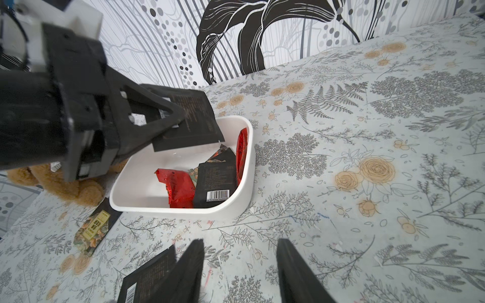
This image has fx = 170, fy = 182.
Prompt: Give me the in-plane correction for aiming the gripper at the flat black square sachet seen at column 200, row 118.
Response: left: 54 mm; up: 26 mm

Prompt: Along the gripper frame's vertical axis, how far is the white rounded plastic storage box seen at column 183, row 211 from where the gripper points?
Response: down: 70 mm

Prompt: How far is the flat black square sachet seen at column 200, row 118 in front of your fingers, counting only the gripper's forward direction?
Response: 152 mm

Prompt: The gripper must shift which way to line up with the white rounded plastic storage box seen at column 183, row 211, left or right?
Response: left

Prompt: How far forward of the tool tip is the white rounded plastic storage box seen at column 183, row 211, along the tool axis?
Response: 96 mm

